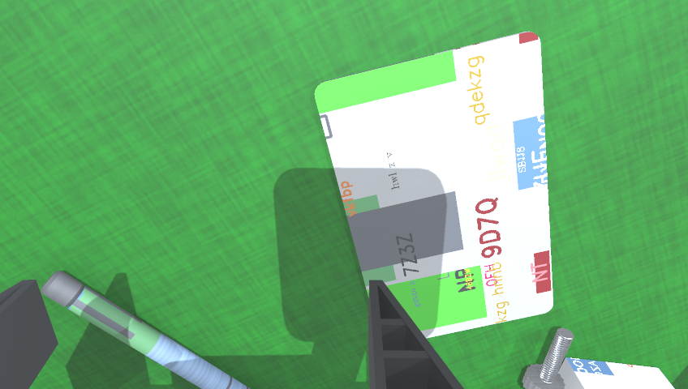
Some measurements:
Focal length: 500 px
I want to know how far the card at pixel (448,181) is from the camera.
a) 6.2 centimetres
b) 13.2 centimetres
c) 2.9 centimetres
b
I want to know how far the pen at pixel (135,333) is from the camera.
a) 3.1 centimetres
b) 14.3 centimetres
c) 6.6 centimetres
b
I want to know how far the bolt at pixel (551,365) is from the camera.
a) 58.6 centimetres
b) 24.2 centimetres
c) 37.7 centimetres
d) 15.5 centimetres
d
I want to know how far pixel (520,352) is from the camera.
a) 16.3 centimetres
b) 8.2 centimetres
a
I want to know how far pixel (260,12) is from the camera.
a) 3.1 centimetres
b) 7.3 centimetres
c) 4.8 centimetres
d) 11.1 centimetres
d
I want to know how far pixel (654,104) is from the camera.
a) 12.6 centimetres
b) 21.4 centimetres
a
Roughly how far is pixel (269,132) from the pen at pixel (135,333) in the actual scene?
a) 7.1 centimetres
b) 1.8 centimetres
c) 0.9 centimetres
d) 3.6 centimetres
a
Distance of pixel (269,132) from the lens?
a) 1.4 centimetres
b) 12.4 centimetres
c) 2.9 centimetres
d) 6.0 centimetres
b
